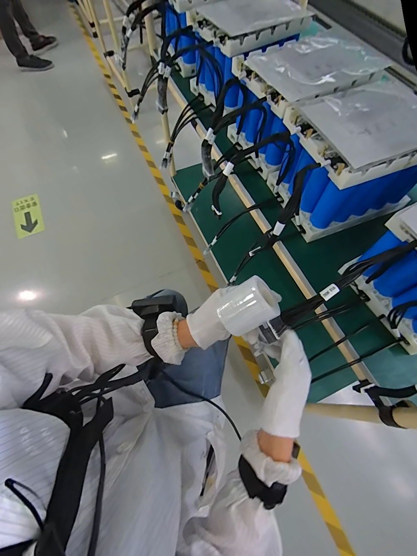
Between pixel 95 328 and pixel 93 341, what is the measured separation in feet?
0.06

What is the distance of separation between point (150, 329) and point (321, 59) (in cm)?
59.5

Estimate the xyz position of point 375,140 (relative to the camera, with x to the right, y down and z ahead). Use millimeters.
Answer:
(256, -211, 384)

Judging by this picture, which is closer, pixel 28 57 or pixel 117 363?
pixel 117 363

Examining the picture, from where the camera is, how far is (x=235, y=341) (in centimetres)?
105.5

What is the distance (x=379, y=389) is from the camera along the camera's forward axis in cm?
35.7

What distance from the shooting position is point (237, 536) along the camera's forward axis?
0.29 m

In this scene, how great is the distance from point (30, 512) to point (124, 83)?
92.52 inches

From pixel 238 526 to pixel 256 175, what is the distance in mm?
605

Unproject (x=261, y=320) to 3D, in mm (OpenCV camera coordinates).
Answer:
(66, 53, 314)

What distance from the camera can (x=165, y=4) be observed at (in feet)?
2.08

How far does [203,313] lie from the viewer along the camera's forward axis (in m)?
0.35

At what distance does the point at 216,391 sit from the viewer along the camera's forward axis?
0.55 m

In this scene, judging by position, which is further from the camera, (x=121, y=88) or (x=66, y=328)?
(x=121, y=88)

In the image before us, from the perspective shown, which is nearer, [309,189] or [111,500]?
[111,500]

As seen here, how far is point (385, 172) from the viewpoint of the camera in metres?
0.37

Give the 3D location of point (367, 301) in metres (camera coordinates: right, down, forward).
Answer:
(0.275, 0.041, 0.433)

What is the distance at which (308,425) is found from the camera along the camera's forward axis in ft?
4.42

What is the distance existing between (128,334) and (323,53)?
2.093ft

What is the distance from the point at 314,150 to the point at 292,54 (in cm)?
25.9

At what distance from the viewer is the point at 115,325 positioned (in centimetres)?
36.8

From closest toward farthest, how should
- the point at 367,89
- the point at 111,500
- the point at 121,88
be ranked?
1. the point at 111,500
2. the point at 367,89
3. the point at 121,88

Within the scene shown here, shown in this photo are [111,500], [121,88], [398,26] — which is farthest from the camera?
[121,88]
